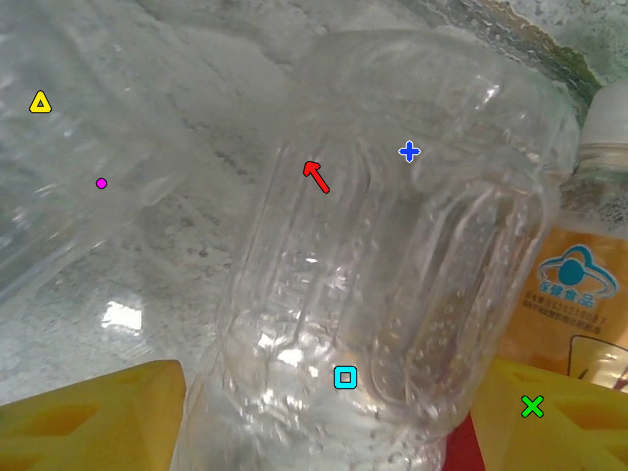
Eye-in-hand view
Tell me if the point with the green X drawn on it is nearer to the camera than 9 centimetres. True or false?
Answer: true
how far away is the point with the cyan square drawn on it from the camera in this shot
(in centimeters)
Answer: 11.3 centimetres
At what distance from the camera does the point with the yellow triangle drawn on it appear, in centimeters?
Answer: 9.8 centimetres
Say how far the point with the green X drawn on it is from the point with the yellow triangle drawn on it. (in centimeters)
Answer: 13.1 centimetres
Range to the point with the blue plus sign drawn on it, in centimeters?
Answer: 11.4 centimetres
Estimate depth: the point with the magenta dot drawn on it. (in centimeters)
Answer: 10.5 centimetres
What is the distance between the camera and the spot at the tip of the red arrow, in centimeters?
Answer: 11.4 centimetres
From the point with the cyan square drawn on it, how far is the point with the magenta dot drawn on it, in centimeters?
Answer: 8.8 centimetres
